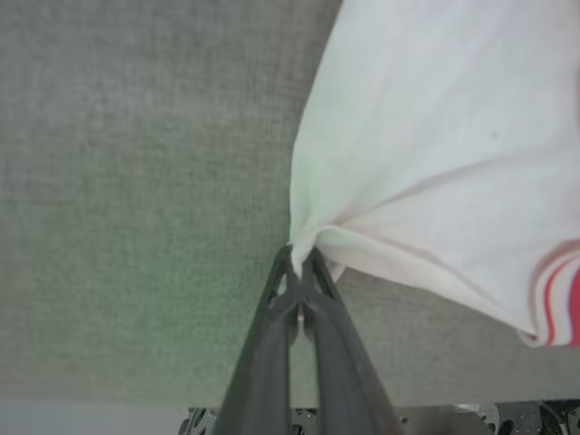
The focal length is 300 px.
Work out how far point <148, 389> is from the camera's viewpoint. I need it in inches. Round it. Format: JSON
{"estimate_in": 5}
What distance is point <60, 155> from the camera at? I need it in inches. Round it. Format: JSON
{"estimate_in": 4}
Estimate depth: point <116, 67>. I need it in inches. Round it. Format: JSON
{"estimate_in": 3}
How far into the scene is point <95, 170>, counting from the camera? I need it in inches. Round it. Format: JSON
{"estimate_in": 4}
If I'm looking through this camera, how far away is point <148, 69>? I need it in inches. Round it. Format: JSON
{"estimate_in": 3}
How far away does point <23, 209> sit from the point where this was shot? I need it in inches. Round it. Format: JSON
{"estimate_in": 4}
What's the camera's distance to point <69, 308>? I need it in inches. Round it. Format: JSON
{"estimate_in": 4}
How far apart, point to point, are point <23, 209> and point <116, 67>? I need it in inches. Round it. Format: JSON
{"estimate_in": 2}
